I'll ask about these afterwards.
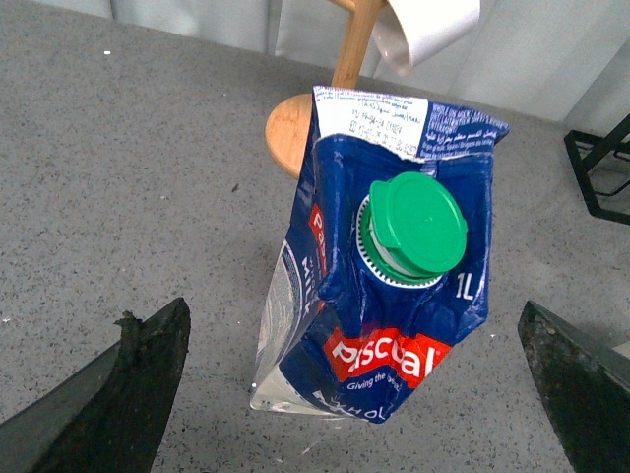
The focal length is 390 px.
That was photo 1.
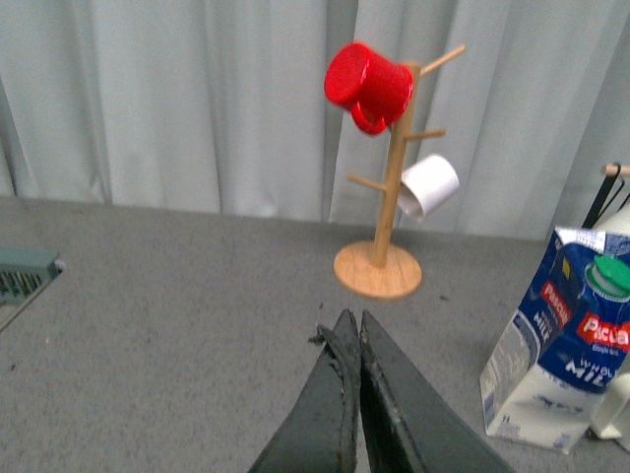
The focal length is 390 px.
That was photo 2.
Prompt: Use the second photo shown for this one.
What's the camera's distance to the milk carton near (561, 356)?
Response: Around 30.1 cm.

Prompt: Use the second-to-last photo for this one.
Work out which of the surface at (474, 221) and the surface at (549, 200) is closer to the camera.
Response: The surface at (474, 221).

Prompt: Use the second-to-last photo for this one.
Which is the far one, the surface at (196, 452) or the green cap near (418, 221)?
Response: The surface at (196, 452).

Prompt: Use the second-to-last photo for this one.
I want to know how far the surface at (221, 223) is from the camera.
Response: Around 33.5 cm.

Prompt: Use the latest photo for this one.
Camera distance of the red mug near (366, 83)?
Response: Around 39.0 cm.

